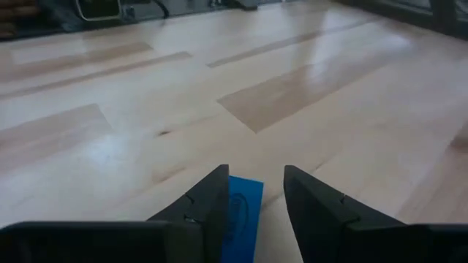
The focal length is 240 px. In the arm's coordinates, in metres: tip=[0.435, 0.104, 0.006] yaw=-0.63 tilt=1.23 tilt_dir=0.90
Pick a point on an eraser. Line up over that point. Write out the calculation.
Eraser: pixel (241, 210)
Going straight down, the gripper lands at: (255, 180)
Offset right in the picture ≈ -0.007 m
Offset up in the picture ≈ -0.016 m
Picture right, in the arm's axes = (cos(yaw), sin(yaw)) = (cos(-0.63), sin(-0.63)) = (0.808, -0.589)
Picture up, in the arm's axes = (-sin(yaw), cos(yaw)) = (0.589, 0.808)
Move = offset right * picture right + offset up * picture up = -0.007 * (0.808, -0.589) + (-0.016) * (0.589, 0.808) = (-0.015, -0.009) m
Target = tip + move = (0.435, 0.104) + (-0.015, -0.009) = (0.420, 0.095) m
Distance to move = sqrt((-0.015)^2 + (-0.009)^2) = 0.017 m
Lined up before the move (within 0.02 m)? 0.017 < 0.02, so yes
